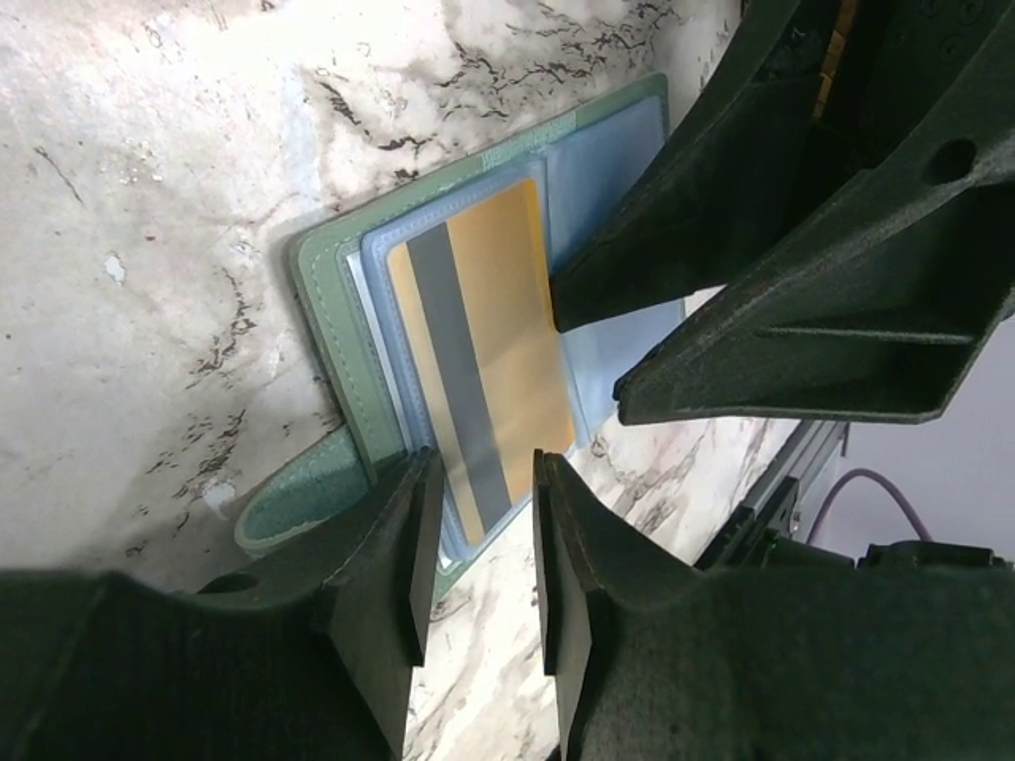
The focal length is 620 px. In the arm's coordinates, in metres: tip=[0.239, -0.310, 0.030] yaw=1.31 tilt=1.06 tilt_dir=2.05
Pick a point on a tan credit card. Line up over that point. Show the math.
Tan credit card: at (470, 278)
Where the gripper would land: (450, 457)
Gap right in the image: about 0.006 m
Gap up in the image: about 0.044 m
Image right, in the arm's axes = (cos(yaw), sin(yaw)) = (cos(1.31), sin(1.31)) = (0.258, 0.966)
Image up, in the arm's axes = (-sin(yaw), cos(yaw)) = (-0.966, 0.258)
Move = gap right * image right + gap up * image up = 0.006 * (0.258, 0.966) + 0.044 * (-0.966, 0.258) = (-0.041, 0.017) m
Goal = tip + move = (0.239, -0.310) + (-0.041, 0.017) = (0.198, -0.293) m
Length of the move = sqrt((-0.041)^2 + 0.017^2) = 0.044 m
Already lined up (within 0.02 m)? 0.044 >= 0.02, so no
